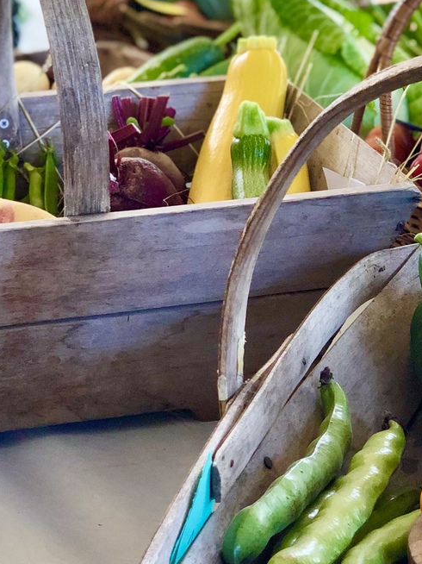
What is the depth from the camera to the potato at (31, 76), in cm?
142.9
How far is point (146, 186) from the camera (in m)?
1.016
